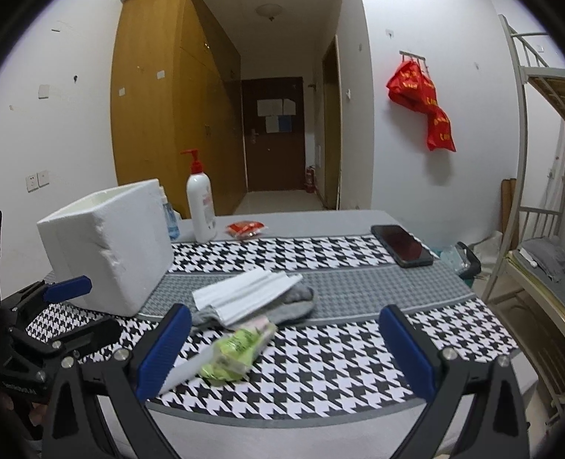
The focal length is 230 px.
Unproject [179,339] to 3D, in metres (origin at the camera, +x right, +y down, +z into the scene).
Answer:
(-0.049, 0.051, 0.089)

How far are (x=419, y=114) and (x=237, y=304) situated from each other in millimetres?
1510

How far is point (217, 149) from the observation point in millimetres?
2303

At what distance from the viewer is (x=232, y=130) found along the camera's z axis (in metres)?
2.946

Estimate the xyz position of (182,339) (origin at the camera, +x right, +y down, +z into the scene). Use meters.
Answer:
(-0.049, 0.053, 0.093)

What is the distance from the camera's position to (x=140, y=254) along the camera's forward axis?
0.938ft

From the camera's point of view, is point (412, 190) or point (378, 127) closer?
point (378, 127)

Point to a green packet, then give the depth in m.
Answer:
(234, 352), 0.178 m

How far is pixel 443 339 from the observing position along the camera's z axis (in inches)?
7.66

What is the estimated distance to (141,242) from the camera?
291 mm

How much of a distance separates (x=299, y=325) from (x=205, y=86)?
88.00 inches

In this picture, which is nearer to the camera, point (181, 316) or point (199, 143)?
point (181, 316)

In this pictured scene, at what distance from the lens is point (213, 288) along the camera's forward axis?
309 millimetres

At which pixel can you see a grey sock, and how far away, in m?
(295, 303), 0.274 m

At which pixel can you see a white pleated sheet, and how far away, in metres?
[247,289], 0.288 metres

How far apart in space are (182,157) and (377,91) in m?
1.363

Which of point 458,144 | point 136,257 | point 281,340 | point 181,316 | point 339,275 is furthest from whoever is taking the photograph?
point 458,144

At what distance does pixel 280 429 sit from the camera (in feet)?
0.434

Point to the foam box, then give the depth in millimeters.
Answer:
[106,244], 214 millimeters

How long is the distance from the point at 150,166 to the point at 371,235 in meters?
1.530

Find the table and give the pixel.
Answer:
(451, 344)

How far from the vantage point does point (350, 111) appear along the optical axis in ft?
5.256
